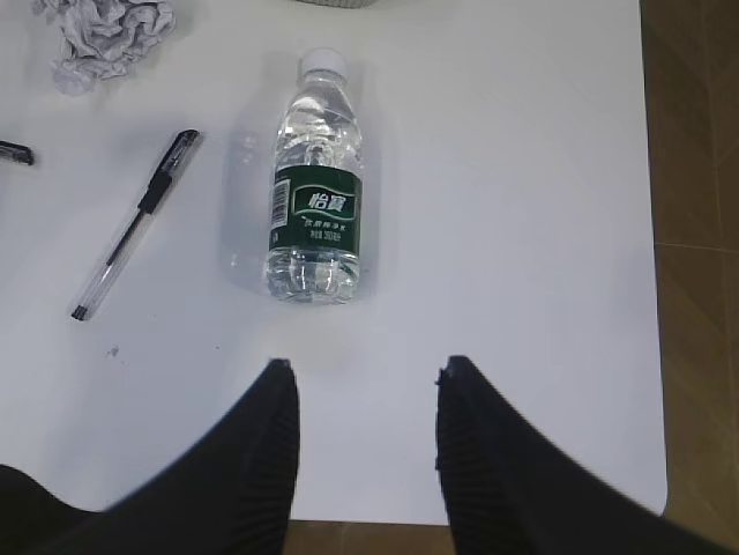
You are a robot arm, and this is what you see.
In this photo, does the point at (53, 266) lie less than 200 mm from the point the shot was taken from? no
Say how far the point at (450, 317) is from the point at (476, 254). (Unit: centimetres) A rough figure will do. 5 cm
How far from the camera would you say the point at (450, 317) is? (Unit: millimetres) 413 mm
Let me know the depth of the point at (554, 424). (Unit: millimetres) 405 mm
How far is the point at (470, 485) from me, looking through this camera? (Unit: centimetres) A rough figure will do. 9 cm
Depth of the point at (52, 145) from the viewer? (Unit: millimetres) 399 mm
